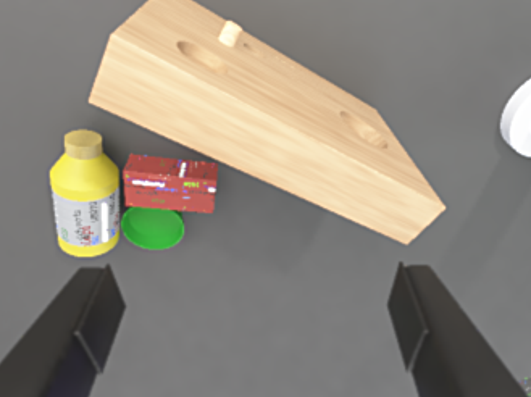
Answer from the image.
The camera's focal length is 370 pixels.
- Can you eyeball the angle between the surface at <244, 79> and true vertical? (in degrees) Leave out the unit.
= 0
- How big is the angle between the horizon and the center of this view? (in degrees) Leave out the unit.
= 52
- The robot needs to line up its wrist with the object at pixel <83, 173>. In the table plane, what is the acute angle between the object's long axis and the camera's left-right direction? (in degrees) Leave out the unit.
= 78
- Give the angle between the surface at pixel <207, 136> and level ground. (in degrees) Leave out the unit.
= 0
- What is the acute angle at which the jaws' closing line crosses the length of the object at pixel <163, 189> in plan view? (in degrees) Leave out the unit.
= 10
